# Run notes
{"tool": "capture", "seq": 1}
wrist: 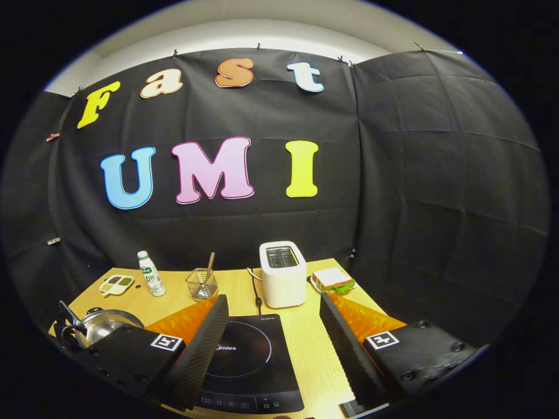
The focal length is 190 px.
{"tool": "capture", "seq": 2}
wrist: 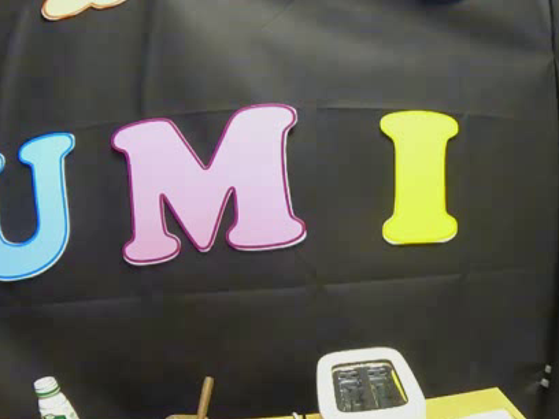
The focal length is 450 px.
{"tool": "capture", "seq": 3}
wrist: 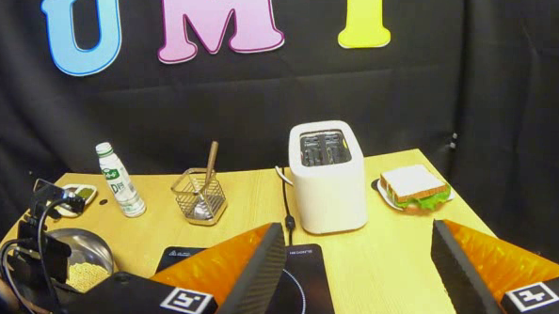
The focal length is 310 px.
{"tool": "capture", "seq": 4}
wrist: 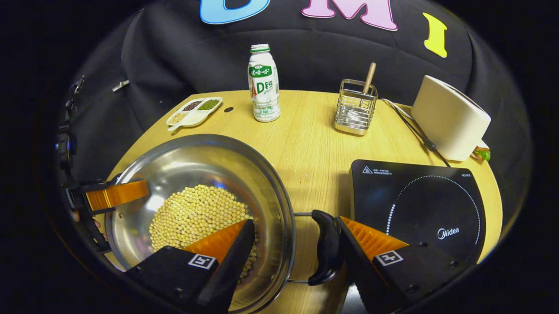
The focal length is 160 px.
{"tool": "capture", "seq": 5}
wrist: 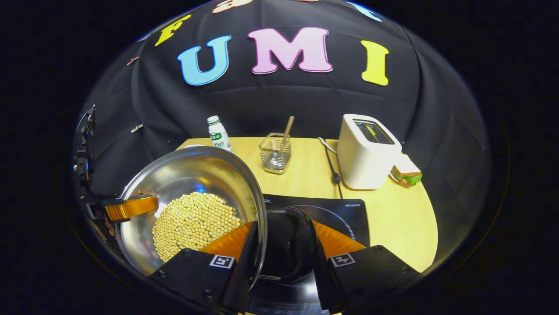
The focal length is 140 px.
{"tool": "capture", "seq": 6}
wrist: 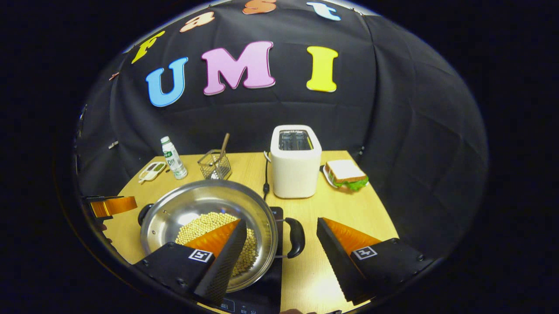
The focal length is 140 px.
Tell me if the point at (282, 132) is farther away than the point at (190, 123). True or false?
false
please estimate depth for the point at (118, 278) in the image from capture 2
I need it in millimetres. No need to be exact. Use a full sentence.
Seen from the camera, the point at (118, 278) in the image from capture 2 lies at a depth of 863 millimeters.
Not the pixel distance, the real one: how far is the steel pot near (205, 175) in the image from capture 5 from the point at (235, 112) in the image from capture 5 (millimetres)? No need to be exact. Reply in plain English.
Straight-line distance, the steel pot near (205, 175) in the image from capture 5 to the point at (235, 112) in the image from capture 5: 595 millimeters.
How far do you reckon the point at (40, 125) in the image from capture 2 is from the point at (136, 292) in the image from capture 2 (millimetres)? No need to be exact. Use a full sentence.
The vector from the point at (40, 125) in the image from capture 2 to the point at (136, 292) in the image from capture 2 has a length of 480 millimeters.
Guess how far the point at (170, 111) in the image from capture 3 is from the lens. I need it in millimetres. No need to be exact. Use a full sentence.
Relative to the camera, the point at (170, 111) in the image from capture 3 sits at a depth of 875 millimeters.
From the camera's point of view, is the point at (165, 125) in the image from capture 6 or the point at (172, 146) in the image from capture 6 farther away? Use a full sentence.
Of the point at (172, 146) in the image from capture 6 and the point at (165, 125) in the image from capture 6, the one farther from the camera is the point at (165, 125) in the image from capture 6.
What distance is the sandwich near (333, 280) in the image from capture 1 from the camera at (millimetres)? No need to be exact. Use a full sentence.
Seen from the camera, the sandwich near (333, 280) in the image from capture 1 lies at a depth of 534 millimeters.
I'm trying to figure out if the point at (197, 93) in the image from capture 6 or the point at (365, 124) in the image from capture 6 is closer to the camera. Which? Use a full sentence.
Between the point at (197, 93) in the image from capture 6 and the point at (365, 124) in the image from capture 6, the one closer to the camera is the point at (197, 93) in the image from capture 6.
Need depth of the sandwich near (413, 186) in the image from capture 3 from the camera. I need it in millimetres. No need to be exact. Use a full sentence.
The sandwich near (413, 186) in the image from capture 3 lies at roughly 526 millimeters from the camera.
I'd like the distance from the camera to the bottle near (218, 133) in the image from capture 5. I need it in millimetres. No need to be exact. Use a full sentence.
The bottle near (218, 133) in the image from capture 5 lies at roughly 422 millimeters from the camera.
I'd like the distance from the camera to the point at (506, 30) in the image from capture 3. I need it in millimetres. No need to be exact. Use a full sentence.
Along the camera's viewing axis, the point at (506, 30) in the image from capture 3 is 612 millimeters out.
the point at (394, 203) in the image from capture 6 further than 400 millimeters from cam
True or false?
true
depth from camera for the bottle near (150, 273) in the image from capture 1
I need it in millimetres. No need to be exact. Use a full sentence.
The camera sees the bottle near (150, 273) in the image from capture 1 at a depth of 500 millimeters.
